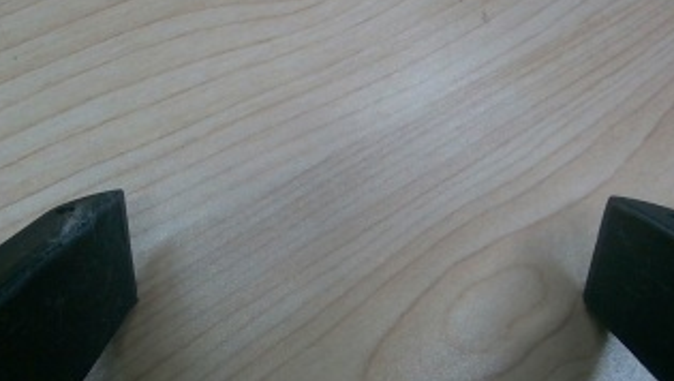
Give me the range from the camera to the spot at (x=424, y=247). Approximately 10.2cm.
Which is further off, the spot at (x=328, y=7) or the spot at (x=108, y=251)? I'd go with the spot at (x=328, y=7).
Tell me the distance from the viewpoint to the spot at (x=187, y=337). Depth: 9.2cm.
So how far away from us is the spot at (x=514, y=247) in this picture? It's 10.3cm away.
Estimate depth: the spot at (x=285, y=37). I'd say 12.6cm.
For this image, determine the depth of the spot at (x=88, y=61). Its depth is about 12.0cm.
